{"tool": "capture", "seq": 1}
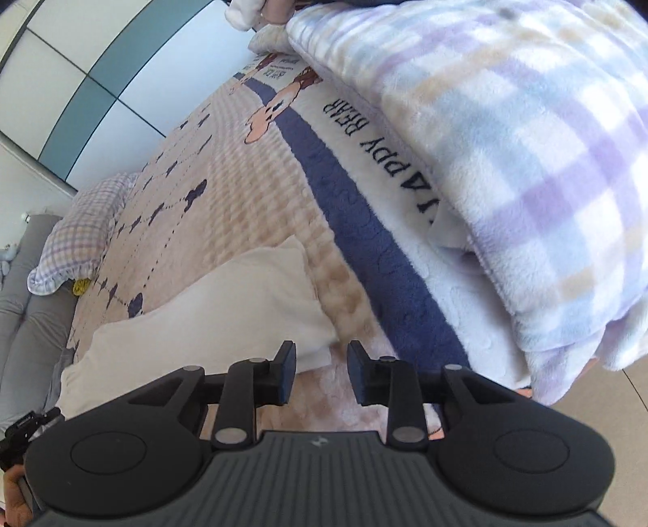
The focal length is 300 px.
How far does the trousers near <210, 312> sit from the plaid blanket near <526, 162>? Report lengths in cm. Approximately 25.5 cm
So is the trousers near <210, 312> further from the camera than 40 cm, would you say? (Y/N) N
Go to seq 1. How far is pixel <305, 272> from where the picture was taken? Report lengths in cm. Approximately 20.7 cm
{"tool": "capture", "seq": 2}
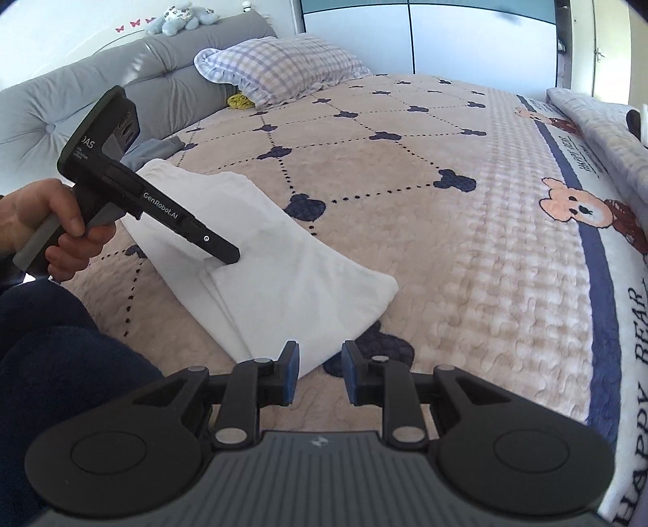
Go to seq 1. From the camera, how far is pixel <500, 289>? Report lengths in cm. Approximately 10.2 cm
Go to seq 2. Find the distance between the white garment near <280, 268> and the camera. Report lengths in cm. Approximately 27.9 cm
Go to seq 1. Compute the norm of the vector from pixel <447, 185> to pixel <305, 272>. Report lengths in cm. Approximately 12.3 cm
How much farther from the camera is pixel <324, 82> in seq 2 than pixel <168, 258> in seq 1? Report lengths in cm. 64.1 cm
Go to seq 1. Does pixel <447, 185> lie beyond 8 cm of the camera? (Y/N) Y
